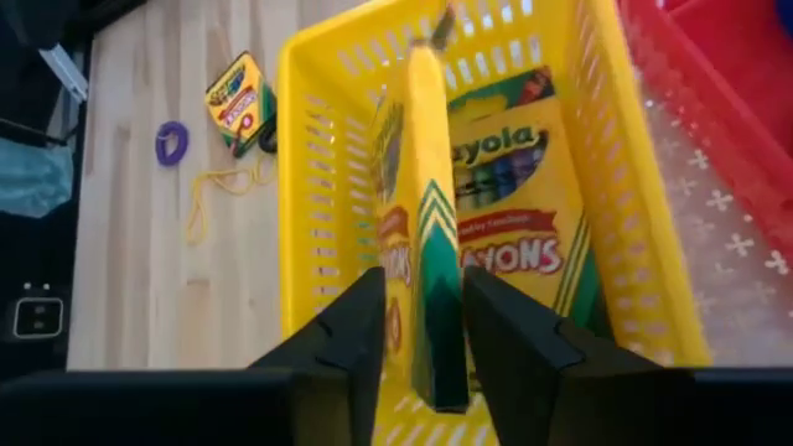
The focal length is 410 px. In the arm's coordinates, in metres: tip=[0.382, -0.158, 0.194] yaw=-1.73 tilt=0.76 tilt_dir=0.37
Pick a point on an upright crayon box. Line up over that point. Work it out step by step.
Upright crayon box: pixel (421, 248)
Going straight down, the gripper lands at: (433, 290)
Gap right in the picture ~ 0.001 m
Gap up in the picture ~ 0.009 m
Picture right, in the arm's axes = (cos(yaw), sin(yaw)) = (cos(-1.73), sin(-1.73)) = (-0.159, -0.987)
Picture up, in the arm's axes = (-sin(yaw), cos(yaw)) = (0.987, -0.159)
Move = gap right * picture right + gap up * picture up = 0.001 * (-0.159, -0.987) + 0.009 * (0.987, -0.159) = (0.009, -0.002) m
Target = tip + move = (0.382, -0.158) + (0.009, -0.002) = (0.391, -0.160) m
Length of the move = sqrt(0.009**2 + (-0.002)**2) = 0.009 m
Already lined up (within 0.02 m)? 0.009 < 0.02, so yes
